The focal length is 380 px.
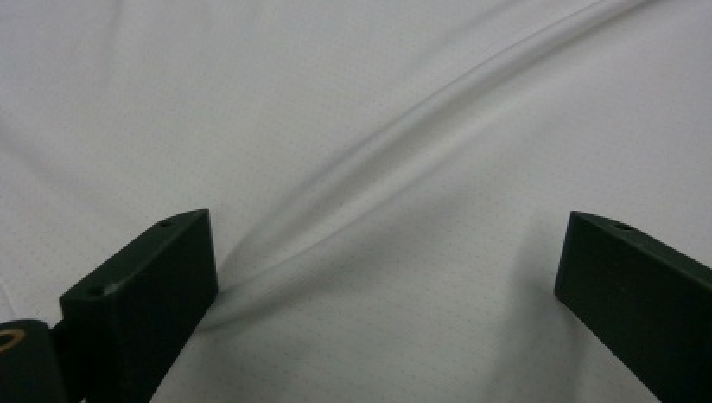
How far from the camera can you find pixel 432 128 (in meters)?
0.152

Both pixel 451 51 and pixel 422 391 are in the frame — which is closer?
pixel 422 391

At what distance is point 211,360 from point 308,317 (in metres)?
0.033

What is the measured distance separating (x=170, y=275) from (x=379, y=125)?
0.104m

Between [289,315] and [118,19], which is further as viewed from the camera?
[118,19]

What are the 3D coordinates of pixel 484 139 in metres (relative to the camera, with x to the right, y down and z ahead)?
(0.051, -0.025, 0.150)

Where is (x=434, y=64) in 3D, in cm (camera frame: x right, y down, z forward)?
(3.5, -6.1, 16.8)

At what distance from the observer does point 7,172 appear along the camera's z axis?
149mm

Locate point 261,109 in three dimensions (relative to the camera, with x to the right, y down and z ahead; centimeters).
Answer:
(-4.1, -4.0, 16.1)

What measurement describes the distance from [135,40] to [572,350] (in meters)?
0.221

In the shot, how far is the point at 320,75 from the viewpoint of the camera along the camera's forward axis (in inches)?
6.61

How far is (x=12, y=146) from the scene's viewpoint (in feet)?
0.504

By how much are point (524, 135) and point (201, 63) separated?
14.6 centimetres

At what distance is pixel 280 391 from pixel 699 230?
15.2 centimetres

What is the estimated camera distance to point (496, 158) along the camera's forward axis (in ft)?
0.481

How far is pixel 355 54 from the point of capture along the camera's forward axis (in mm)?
171

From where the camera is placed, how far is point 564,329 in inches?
4.51

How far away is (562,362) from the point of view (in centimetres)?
12.1

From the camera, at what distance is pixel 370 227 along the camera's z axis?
0.134 meters

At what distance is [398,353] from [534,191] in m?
0.079

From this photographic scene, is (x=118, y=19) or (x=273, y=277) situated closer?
(x=273, y=277)
